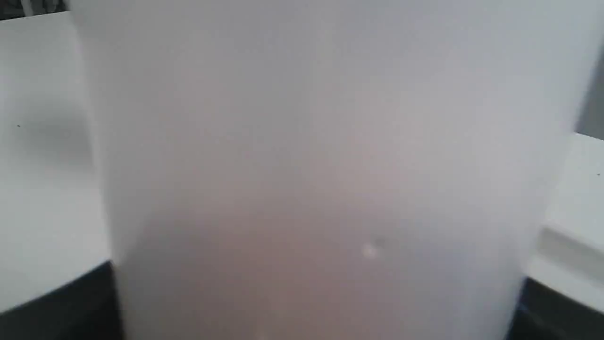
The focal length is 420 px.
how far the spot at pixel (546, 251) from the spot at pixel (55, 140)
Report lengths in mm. 327 millimetres
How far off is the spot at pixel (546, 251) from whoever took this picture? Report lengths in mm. 223 millimetres
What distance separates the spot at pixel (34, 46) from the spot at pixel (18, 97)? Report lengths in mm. 183 millimetres
